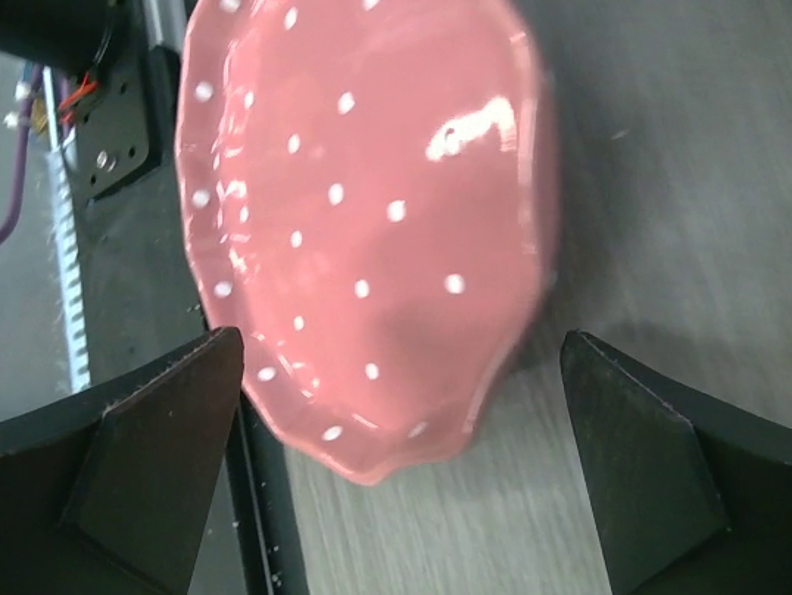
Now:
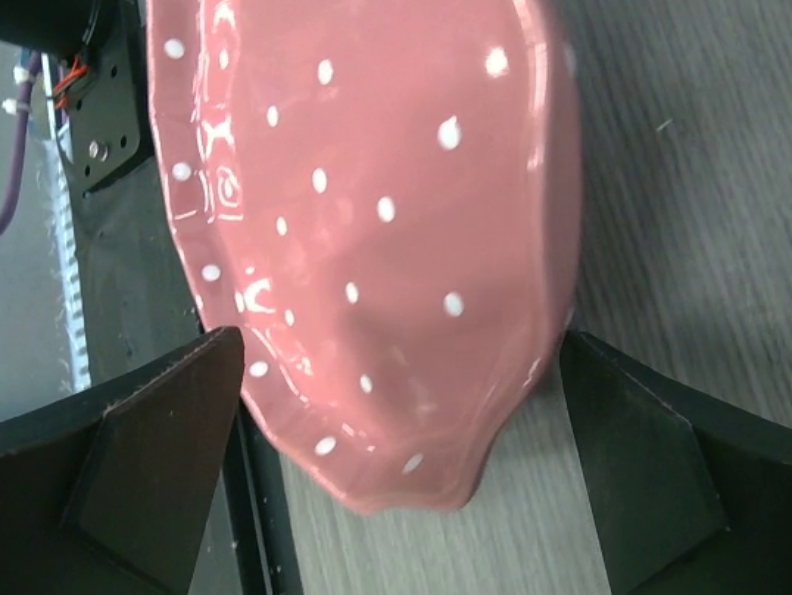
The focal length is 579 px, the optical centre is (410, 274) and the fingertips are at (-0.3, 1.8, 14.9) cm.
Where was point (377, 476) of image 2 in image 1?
[382, 451]
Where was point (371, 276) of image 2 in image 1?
[381, 271]
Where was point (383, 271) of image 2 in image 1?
[392, 265]
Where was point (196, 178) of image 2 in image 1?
[215, 202]
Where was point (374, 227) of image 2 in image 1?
[385, 227]
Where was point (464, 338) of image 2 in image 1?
[464, 316]
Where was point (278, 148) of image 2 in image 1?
[296, 173]
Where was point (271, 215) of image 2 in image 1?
[287, 230]
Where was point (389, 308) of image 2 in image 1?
[396, 297]
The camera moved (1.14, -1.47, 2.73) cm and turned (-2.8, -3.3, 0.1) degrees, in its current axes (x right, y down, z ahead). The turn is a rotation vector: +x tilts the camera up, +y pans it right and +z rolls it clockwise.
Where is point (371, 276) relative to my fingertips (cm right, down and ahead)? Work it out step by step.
Same point in image 1: (381, 271)
Lens distortion: small
With the camera's turn undone = (381, 271) rotated by (2.8, 3.3, -0.1) degrees = (414, 243)
Parallax in x = 414 - 371 = 43 px
Pixels from centre = 414 - 410 = 4 px
Depth = (focal length · move right - pixels from centre · move ahead) / parallax = (579 · 1.14 - 4 · 2.73) / 43 = (660.06 - 10.92) / 43 = 649.14 / 43 = 15.1 cm
Right of the camera = (x - centre x) · depth / focal length = (371 - 410) · 15.1 / 579 = -1.0 cm
Down from the camera = (y - centre y) · depth / focal length = (276 - 274) · 15.1 / 579 = 0.1 cm
Offset = (right, down, depth) - fingertips = (-1.0, 0.1, 15.1) - (-0.3, 1.8, 14.9) = (-0.7, -1.7, 0.2) cm
If I closed now, would that point be between the fingertips? maybe
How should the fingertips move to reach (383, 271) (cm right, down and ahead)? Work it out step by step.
Same point in image 1: (392, 265)
Lens distortion: small
With the camera's turn undone = (392, 265) rotated by (2.8, 3.3, -0.1) degrees = (425, 237)
Parallax in x = 425 - 383 = 42 px
Pixels from centre = 425 - 410 = 15 px
Depth = (focal length · move right - pixels from centre · move ahead) / parallax = (579 · 1.14 - 15 · 2.73) / 42 = (660.06 - 40.95) / 42 = 619.11 / 42 = 14.7 cm
Right of the camera = (x - centre x) · depth / focal length = (383 - 410) · 14.7 / 579 = -0.7 cm
Down from the camera = (y - centre y) · depth / focal length = (271 - 274) · 14.7 / 579 = -0.1 cm
Offset = (right, down, depth) - fingertips = (-0.7, -0.1, 14.7) - (-0.3, 1.8, 14.9) = (-0.4, -1.9, -0.2) cm
If I closed now, would that point be between the fingertips? maybe
